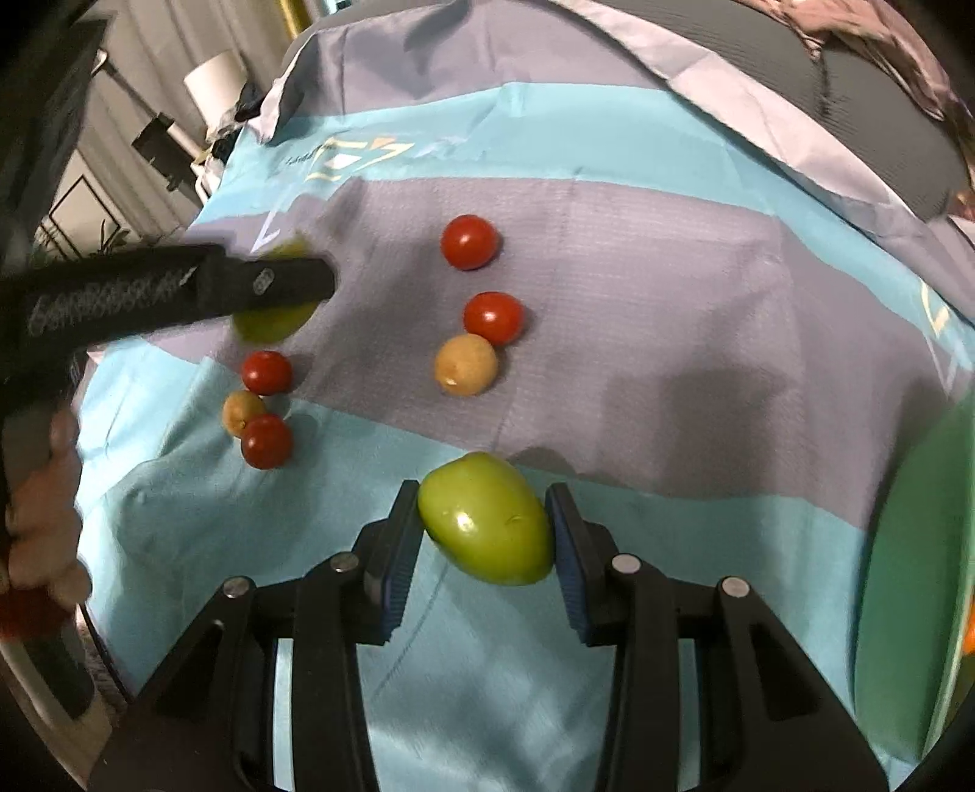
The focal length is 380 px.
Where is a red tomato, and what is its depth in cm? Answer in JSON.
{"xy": [266, 372], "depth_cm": 17.5}
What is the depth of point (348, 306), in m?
0.207
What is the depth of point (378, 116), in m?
0.374
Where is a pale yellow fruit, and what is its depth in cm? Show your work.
Position in the image: (467, 365)
Edges: (441, 387), (490, 345)
Size in pixels = sqrt((490 - 441)**2 + (387 - 345)**2) = 65 px
Actual size ~ 2.7 cm
Depth = focal length * actual size / size in pixels = 380 * 2.7 / 65 = 15.8 cm
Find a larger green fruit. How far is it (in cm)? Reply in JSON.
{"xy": [487, 517], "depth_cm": 9.3}
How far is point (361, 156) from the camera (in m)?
0.306
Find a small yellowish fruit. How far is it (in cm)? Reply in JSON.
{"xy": [243, 411], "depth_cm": 16.3}
